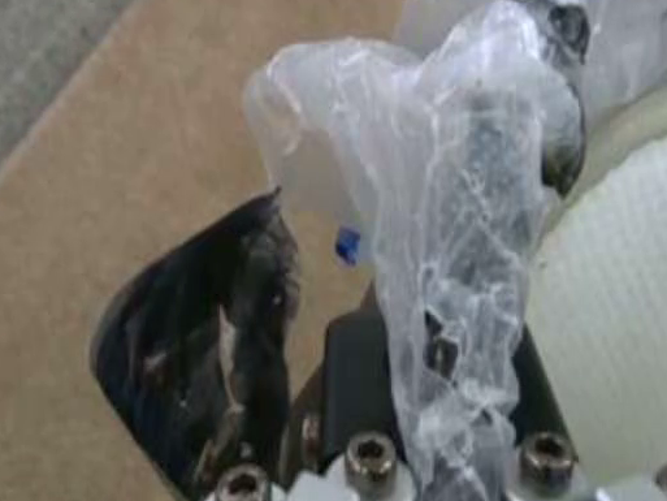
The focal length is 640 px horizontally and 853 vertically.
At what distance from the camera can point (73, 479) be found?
402 millimetres

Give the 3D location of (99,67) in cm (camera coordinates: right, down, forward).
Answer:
(-20.5, -12.0, 56.7)

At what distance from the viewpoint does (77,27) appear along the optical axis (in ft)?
1.934

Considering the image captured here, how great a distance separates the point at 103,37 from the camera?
58.9 cm

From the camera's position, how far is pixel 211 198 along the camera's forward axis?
52.4 centimetres

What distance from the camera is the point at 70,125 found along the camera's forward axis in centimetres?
53.1

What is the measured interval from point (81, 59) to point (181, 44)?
0.088 metres

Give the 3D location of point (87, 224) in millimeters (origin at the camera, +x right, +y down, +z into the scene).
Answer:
(-188, -14, 491)

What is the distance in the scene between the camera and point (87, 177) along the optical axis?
51.0 centimetres

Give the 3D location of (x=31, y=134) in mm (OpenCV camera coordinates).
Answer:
(-243, -69, 521)

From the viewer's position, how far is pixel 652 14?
0.133 meters

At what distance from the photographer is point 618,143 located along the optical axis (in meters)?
0.147

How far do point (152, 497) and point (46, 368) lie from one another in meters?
0.102

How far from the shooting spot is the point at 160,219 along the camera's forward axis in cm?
50.6
